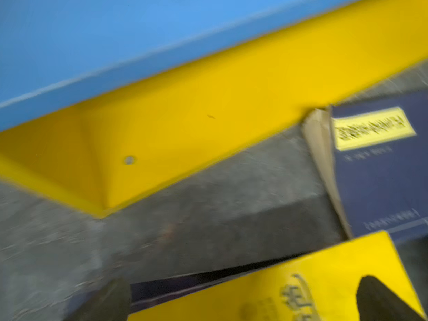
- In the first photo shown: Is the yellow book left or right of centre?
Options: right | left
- right
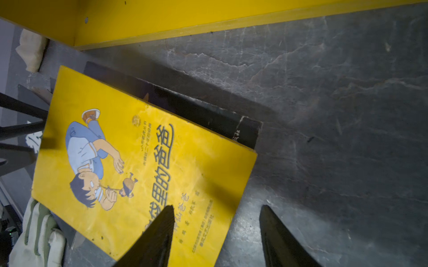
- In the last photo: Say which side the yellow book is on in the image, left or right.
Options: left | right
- left
